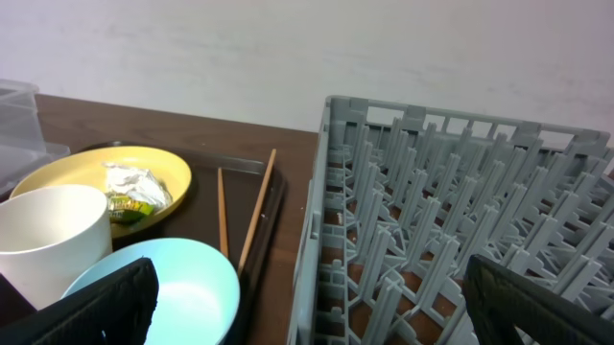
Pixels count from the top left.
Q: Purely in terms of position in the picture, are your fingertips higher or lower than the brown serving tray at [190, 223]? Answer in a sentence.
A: The fingertips are lower in the picture.
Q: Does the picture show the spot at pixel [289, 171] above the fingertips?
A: Yes.
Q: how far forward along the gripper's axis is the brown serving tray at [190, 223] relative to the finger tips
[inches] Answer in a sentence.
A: Along the gripper's pointing direction, the brown serving tray lies ahead of the fingertips by 8.7 in.
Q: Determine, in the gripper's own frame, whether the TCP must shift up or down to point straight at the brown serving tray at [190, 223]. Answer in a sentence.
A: To aim directly at the brown serving tray at [190, 223], the end effector must shift, in its own frame, down.
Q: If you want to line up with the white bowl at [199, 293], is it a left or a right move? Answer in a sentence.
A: The white bowl at [199, 293] lies to the gripper's left.
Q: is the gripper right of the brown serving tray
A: yes
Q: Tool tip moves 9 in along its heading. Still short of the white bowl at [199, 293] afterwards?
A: no
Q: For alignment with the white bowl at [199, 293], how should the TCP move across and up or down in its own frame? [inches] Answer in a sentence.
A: The sideways and vertical offset from the gripper's axis to the white bowl at [199, 293] is 3.5 in left and 5.2 in down.
